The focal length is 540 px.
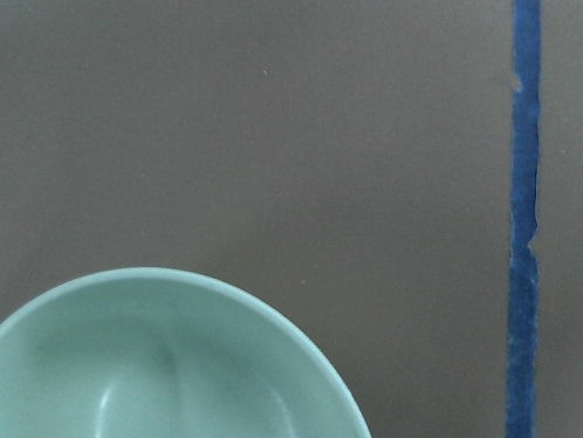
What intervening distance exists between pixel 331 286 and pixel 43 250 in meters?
0.118

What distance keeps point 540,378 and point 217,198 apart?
133mm

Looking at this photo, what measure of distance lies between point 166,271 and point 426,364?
9.7 centimetres

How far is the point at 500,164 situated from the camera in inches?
7.62

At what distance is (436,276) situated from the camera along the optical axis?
195 millimetres

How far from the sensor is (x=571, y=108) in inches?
7.50

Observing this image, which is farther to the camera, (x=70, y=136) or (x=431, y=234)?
(x=70, y=136)

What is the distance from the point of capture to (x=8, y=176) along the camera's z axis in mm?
227

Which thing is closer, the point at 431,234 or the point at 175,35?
the point at 431,234

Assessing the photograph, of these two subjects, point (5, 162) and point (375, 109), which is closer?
point (375, 109)

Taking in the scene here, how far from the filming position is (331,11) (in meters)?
0.208

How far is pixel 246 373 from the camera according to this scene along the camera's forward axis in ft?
0.655

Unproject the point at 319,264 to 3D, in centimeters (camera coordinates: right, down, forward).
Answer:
(1.0, 1.7, 20.3)

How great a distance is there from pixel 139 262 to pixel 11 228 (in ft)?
0.192

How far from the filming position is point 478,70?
0.646 feet

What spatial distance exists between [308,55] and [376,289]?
0.306 feet

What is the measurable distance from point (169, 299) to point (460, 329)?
0.103 metres

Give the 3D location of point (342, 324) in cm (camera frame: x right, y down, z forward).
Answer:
(1.9, 3.9, 20.0)

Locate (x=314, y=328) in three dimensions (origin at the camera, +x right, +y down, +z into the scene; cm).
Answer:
(0.8, 4.0, 20.2)

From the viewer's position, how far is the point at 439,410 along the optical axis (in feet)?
0.631

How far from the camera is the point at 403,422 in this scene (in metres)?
0.194
